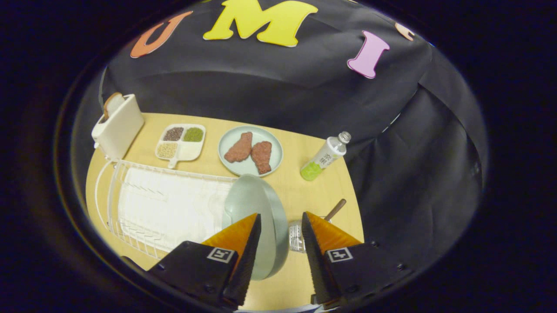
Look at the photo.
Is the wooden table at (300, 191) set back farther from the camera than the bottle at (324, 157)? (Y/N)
Y.
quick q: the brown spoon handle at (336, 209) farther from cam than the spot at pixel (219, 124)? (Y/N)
N.
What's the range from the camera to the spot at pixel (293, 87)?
472 millimetres.
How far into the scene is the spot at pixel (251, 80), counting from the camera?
428 millimetres.
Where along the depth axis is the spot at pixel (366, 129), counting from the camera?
684 millimetres.
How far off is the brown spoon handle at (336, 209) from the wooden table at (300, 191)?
178 millimetres.
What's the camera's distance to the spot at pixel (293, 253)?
297 millimetres.
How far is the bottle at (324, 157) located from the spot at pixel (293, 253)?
312 millimetres.
